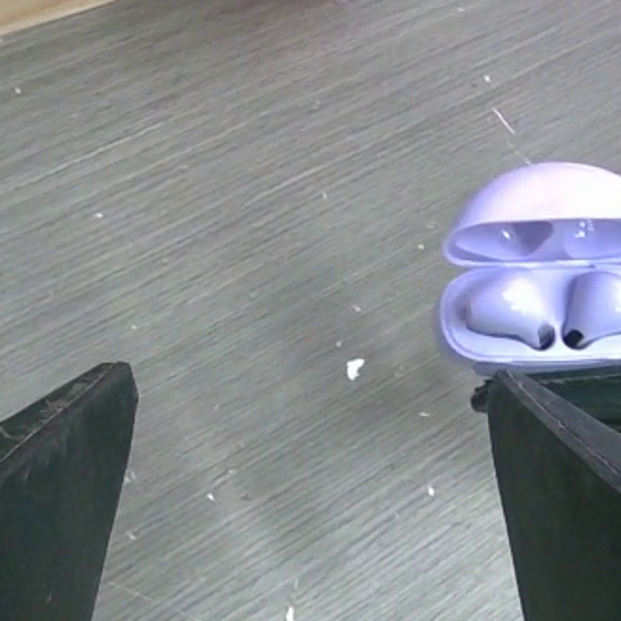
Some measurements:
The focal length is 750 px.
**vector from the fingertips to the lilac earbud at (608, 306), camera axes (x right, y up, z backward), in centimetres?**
(5.9, 1.5, 0.3)

